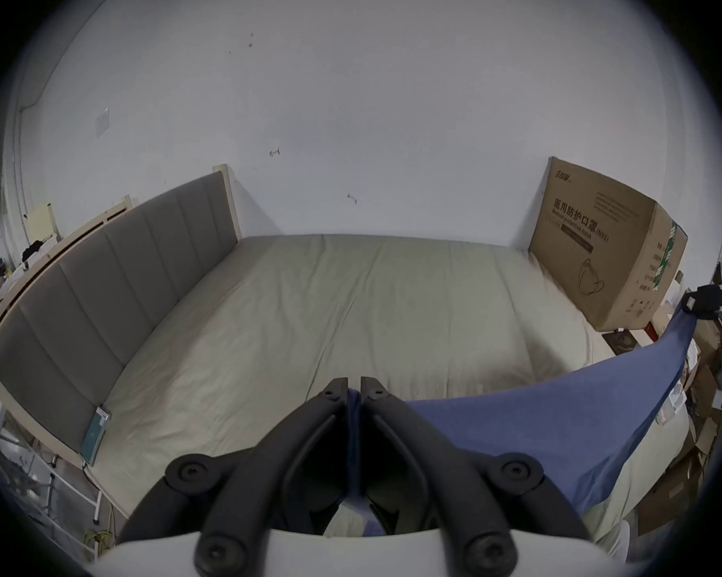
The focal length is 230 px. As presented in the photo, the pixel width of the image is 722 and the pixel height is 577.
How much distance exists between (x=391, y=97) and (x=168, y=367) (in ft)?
3.79

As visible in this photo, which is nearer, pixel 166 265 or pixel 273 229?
pixel 166 265

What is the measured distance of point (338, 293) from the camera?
665 mm

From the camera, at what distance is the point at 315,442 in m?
0.06

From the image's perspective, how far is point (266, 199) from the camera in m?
0.95

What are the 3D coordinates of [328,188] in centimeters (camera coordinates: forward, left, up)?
(91.7, 13.8, 43.2)

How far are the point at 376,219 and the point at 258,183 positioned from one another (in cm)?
57.5

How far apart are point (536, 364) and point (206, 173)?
1486 millimetres

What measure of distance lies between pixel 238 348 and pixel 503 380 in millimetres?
622

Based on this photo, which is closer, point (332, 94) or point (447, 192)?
point (332, 94)

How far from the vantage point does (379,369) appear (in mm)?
458

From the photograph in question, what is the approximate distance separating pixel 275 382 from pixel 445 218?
92.7 centimetres

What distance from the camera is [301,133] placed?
77.6 cm

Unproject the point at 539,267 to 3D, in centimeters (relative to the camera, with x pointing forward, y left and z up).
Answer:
(82.5, -80.7, 9.1)

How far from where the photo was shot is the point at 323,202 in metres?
0.95

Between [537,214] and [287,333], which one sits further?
[537,214]

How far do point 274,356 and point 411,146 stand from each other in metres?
0.89

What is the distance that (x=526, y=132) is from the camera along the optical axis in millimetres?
666

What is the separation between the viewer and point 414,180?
0.87 meters

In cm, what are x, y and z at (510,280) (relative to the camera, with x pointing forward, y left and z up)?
(73.1, -55.6, 2.8)

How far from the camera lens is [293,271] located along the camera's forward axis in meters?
0.76

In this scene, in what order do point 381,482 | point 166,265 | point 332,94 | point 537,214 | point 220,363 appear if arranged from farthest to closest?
point 537,214, point 332,94, point 166,265, point 220,363, point 381,482

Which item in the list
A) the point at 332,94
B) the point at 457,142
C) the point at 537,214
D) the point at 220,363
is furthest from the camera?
the point at 537,214
